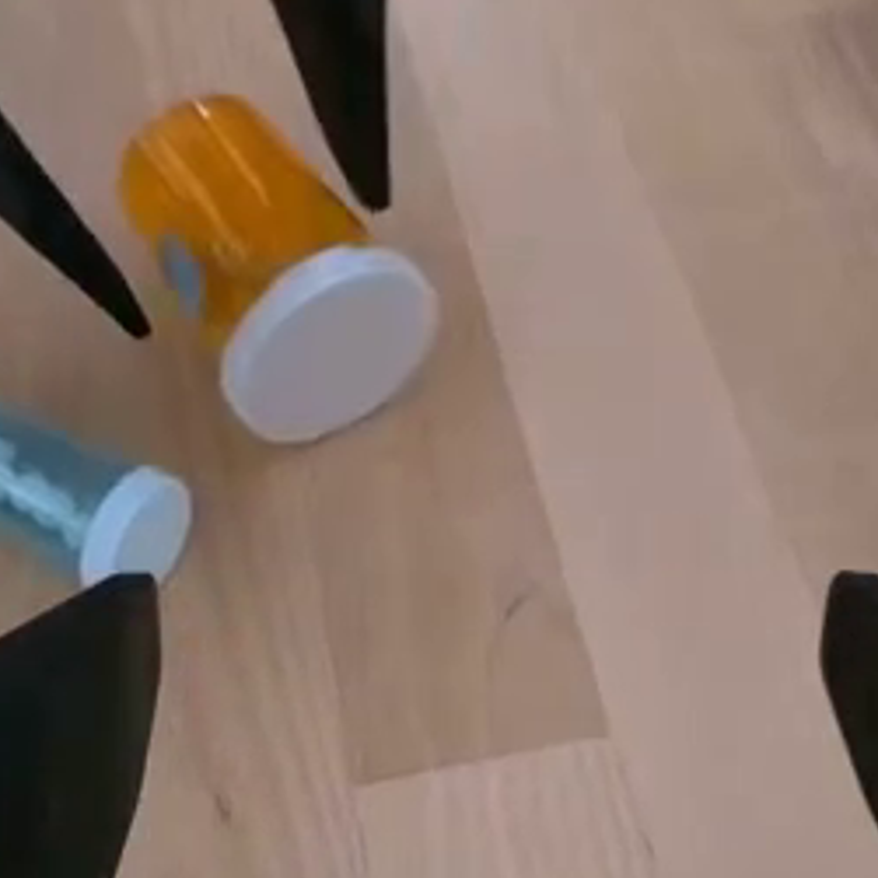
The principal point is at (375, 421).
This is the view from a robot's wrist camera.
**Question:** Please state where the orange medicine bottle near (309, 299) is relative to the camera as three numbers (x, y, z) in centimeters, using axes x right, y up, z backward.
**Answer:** -1.2, 2.2, -20.5

